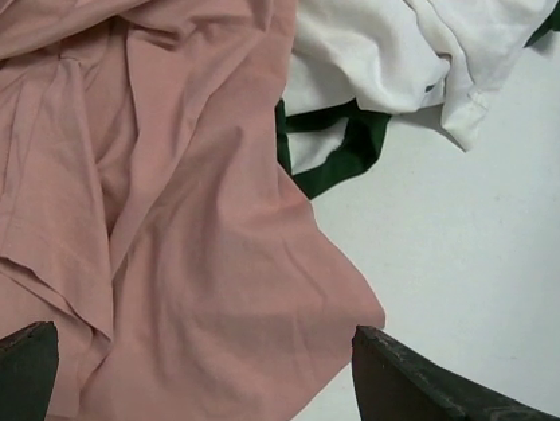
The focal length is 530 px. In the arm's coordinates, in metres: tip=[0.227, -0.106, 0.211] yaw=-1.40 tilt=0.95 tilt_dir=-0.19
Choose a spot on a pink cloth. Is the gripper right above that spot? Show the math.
Pink cloth: at (71, 170)
Spot straight below the gripper: (88, 300)
Gap right in the image ≈ -0.009 m
Gap up in the image ≈ 0.071 m
Image right, in the arm's axes = (cos(yaw), sin(yaw)) = (cos(-1.40), sin(-1.40)) = (0.170, -0.985)
Image up, in the arm's axes = (-sin(yaw), cos(yaw)) = (0.985, 0.170)
Move = gap right × image right + gap up × image up = -0.009 × (0.170, -0.985) + 0.071 × (0.985, 0.170) = (0.068, 0.021) m
Target = tip + move = (0.227, -0.106) + (0.068, 0.021) = (0.295, -0.085) m
Length of the move = √(0.068² + 0.021²) = 0.071 m
Lined up (within 0.02 m)? 0.071 ≥ 0.02, so no
